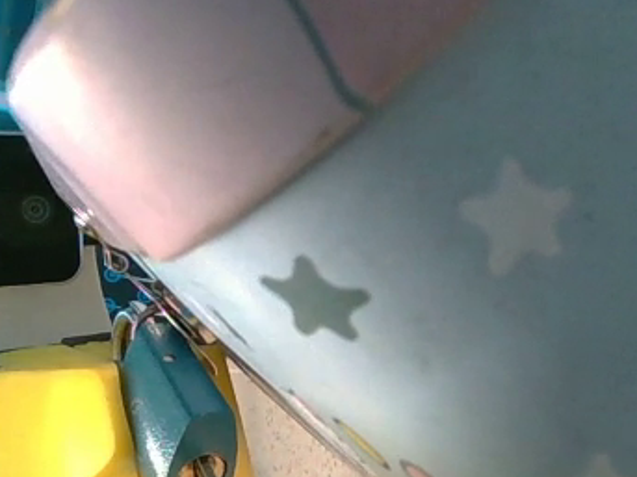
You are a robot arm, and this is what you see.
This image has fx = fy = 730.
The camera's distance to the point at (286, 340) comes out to 6 cm.
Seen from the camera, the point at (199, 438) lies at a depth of 10 cm.
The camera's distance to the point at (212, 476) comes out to 11 cm.
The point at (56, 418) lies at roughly 12 cm from the camera.
